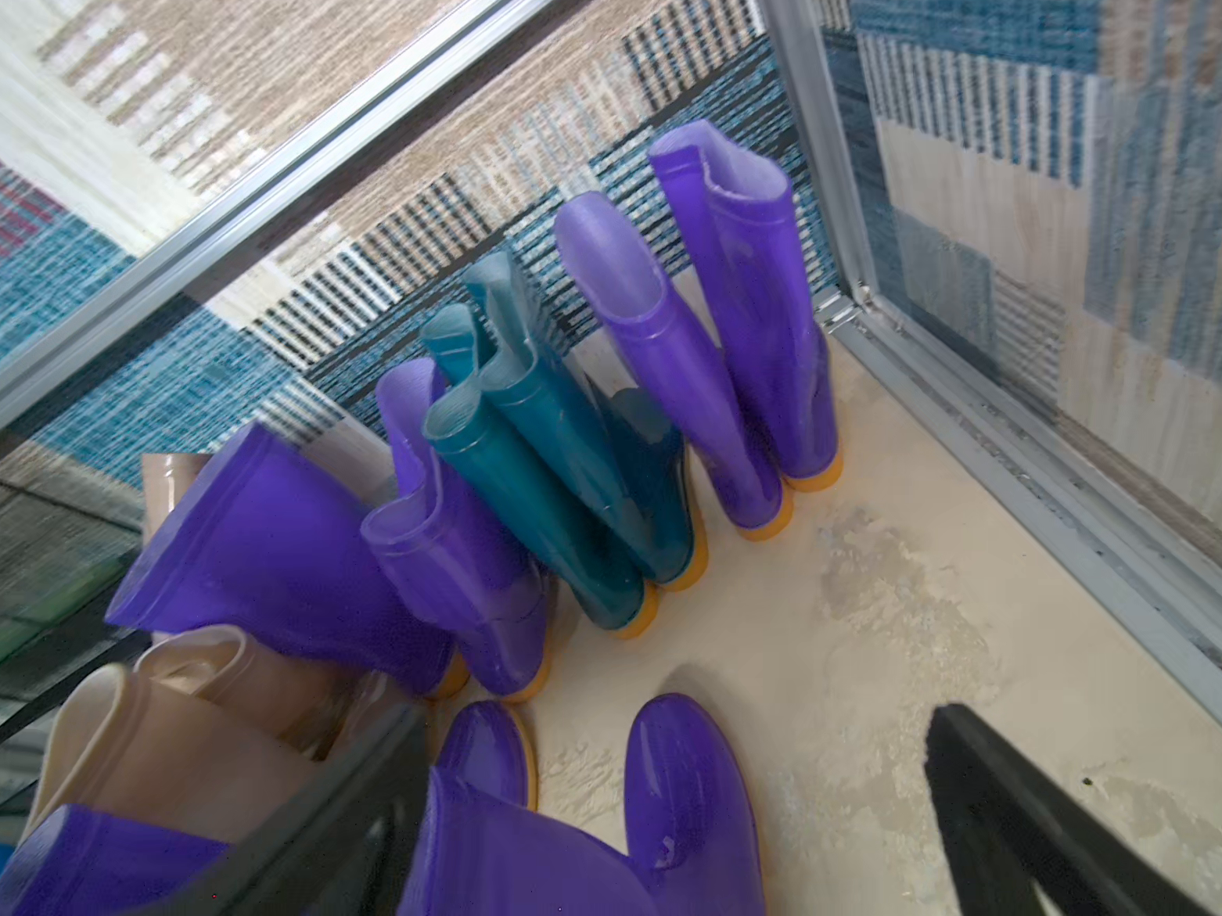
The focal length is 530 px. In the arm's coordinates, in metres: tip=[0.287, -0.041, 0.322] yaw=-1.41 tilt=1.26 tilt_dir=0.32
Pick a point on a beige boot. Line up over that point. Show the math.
Beige boot: pixel (152, 757)
Where the gripper would land: (928, 905)
Offset right in the picture ≈ -0.377 m
Offset up in the picture ≈ 0.055 m
Picture right, in the arm's axes = (cos(yaw), sin(yaw)) = (cos(-1.41), sin(-1.41)) = (0.160, -0.987)
Picture up, in the arm's axes = (-sin(yaw), cos(yaw)) = (0.987, 0.160)
Move = offset right × picture right + offset up × picture up = -0.377 × (0.160, -0.987) + 0.055 × (0.987, 0.160) = (-0.006, 0.381) m
Goal = tip + move = (0.287, -0.041) + (-0.006, 0.381) = (0.281, 0.340) m
Distance to move = √((-0.006)² + 0.381²) = 0.381 m
Lined up to begin with (within 0.02 m)? 0.381 ≥ 0.02, so no
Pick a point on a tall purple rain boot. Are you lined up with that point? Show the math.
Tall purple rain boot: pixel (726, 187)
Where the gripper would land: (928, 905)
Offset right in the picture ≈ 0.012 m (measured in the arm's xy plane; from this camera angle, the point appears left of the landing spot)
Offset up in the picture ≈ 0.281 m
Picture right, in the arm's axes = (cos(yaw), sin(yaw)) = (cos(-1.41), sin(-1.41)) = (0.160, -0.987)
Picture up, in the arm's axes = (-sin(yaw), cos(yaw)) = (0.987, 0.160)
Move = offset right × picture right + offset up × picture up = 0.012 × (0.160, -0.987) + 0.281 × (0.987, 0.160) = (0.279, 0.033) m
Goal = tip + move = (0.287, -0.041) + (0.279, 0.033) = (0.566, -0.008) m
Distance to move = √(0.279² + 0.033²) = 0.281 m
Lined up (within 0.02 m)? 0.281 ≥ 0.02, so no
